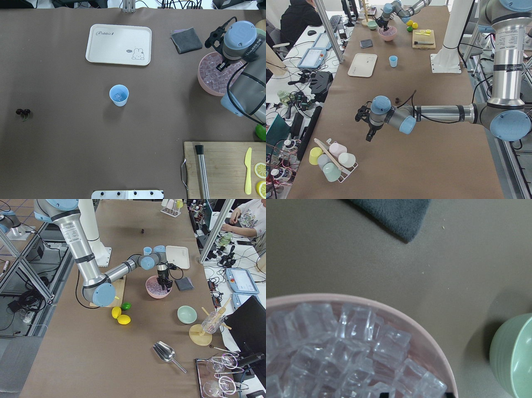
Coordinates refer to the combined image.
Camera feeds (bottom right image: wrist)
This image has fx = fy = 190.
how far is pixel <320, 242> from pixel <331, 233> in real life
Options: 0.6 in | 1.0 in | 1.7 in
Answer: 0.6 in
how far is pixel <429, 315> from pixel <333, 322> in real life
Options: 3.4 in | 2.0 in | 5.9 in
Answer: 5.9 in
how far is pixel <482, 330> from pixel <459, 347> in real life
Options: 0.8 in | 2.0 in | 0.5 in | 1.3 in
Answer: 2.0 in
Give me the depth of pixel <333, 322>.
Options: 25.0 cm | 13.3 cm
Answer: 13.3 cm
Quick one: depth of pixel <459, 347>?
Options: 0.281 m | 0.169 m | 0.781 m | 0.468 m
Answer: 0.281 m
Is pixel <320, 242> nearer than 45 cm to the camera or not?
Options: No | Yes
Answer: Yes
